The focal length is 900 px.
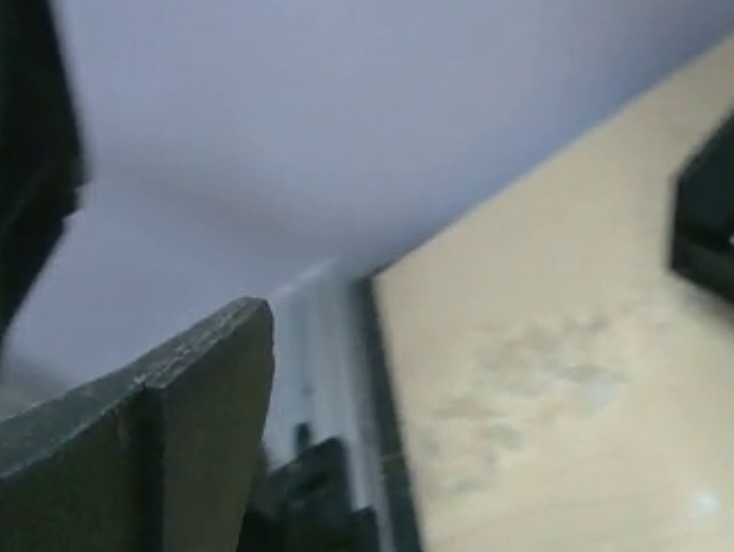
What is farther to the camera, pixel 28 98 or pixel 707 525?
pixel 707 525

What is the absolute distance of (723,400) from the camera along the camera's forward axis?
1.665 feet

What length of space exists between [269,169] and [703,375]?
403mm

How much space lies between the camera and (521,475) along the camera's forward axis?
577 mm

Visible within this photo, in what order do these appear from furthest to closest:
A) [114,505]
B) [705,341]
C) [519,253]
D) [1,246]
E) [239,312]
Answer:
1. [519,253]
2. [705,341]
3. [1,246]
4. [239,312]
5. [114,505]

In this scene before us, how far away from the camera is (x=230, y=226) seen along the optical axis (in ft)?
2.633

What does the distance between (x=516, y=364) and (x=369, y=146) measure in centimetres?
23.8

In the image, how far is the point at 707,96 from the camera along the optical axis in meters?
0.652

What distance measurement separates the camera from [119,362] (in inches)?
35.24

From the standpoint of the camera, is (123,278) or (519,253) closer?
(519,253)

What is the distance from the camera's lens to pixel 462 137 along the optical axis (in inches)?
30.02

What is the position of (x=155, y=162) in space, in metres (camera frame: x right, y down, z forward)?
(-0.167, -0.093, 0.750)

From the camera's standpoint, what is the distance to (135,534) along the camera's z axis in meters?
0.103

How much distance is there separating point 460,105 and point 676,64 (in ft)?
0.626

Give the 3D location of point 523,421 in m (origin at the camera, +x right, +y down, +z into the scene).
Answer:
(0.106, 0.098, 0.601)

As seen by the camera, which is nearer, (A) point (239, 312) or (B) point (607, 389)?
(A) point (239, 312)

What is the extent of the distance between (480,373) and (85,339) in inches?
15.75

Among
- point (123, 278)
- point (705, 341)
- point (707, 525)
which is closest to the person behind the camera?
point (707, 525)

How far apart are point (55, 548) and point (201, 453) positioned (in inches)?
1.38

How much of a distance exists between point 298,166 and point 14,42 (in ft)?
1.664

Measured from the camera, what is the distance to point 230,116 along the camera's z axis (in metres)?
0.729

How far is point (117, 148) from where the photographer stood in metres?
0.738

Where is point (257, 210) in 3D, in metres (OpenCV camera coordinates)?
(-0.091, -0.058, 0.794)
